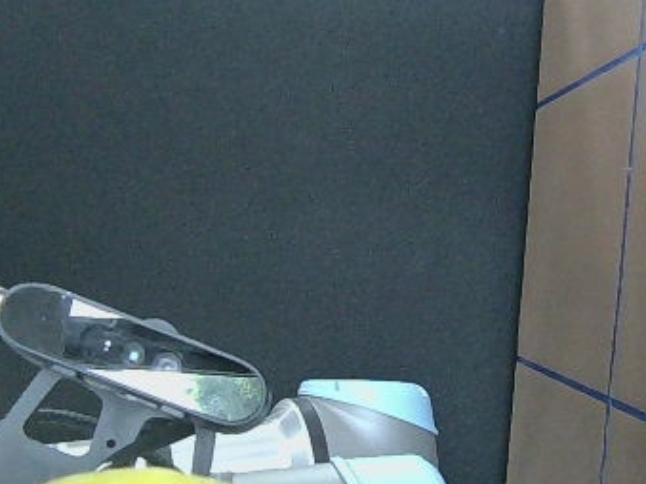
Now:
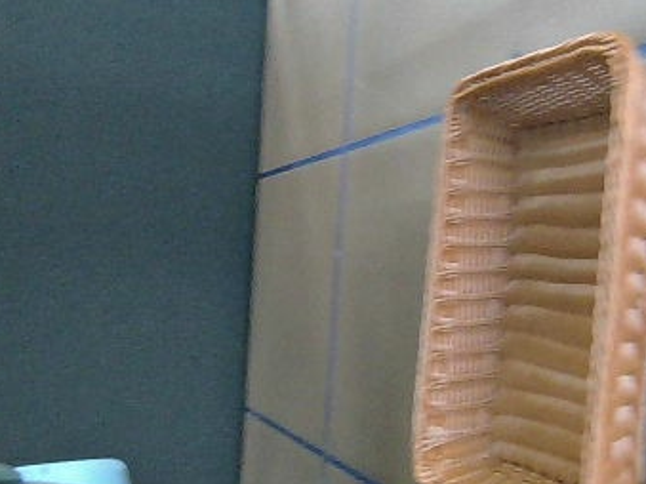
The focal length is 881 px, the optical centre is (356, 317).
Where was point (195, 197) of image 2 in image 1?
[467, 131]
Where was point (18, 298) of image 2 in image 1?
[290, 237]
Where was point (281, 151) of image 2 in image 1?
[562, 72]
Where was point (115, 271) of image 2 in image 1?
[384, 210]
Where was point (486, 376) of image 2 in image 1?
out of view
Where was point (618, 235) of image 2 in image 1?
out of view
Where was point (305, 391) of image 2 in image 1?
[588, 332]
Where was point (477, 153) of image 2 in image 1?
out of view
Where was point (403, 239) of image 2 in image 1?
out of view
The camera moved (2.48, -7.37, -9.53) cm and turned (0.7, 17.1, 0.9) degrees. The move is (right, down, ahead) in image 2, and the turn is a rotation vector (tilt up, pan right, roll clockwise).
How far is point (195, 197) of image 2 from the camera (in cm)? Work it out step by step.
Same point in image 1: (467, 131)
Lens distortion: small
Without the rotation = (467, 131) rotated by (-0.7, -17.1, -0.9) degrees = (199, 141)
Disparity in y = 141 − 197 = -56 px
Pixels from centre = 141 − 317 = -176 px
Depth = (focal length × move down − pixels from centre × move ahead) ÷ disparity = (881 × (-7.37) − (-176) × (-9.53)) ÷ (-56) = (-6492.97 − 1677.28) ÷ (-56) = -8170.25 ÷ (-56) = 145.9 cm
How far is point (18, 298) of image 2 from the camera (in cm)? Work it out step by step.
Same point in image 1: (290, 237)
Lens distortion: small
Without the rotation = (290, 237) rotated by (-0.7, -17.1, -0.9) degrees = (10, 246)
Disparity in y = 246 − 298 = -52 px
Pixels from centre = 246 − 317 = -71 px
Depth = (focal length × move down − pixels from centre × move ahead) ÷ disparity = (881 × (-7.37) − (-71) × (-9.53)) ÷ (-52) = (-6492.97 − 676.63) ÷ (-52) = -7169.6 ÷ (-52) = 137.9 cm
